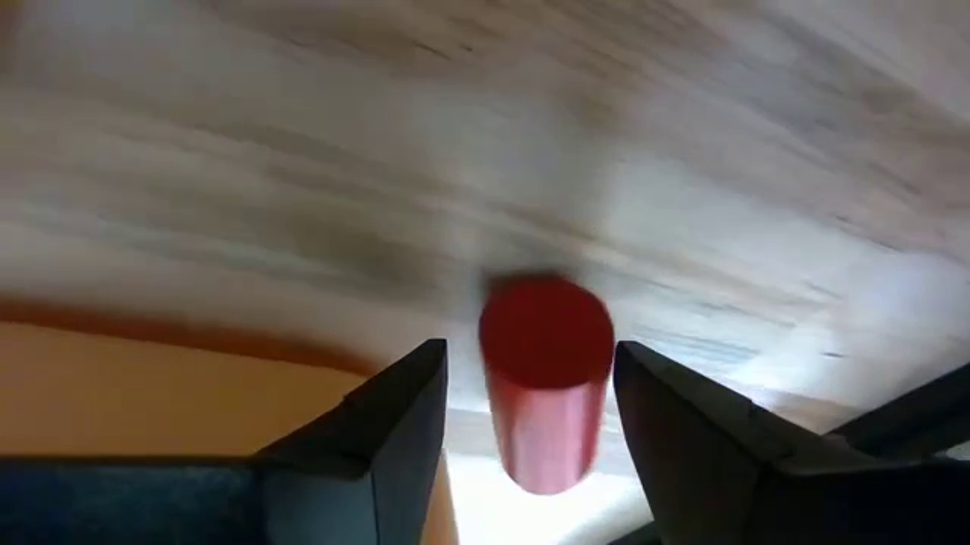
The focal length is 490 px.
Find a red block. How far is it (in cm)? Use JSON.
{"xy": [543, 324], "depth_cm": 11.3}
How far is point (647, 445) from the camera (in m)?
0.09
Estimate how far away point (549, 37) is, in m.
0.08
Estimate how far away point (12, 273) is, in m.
0.10
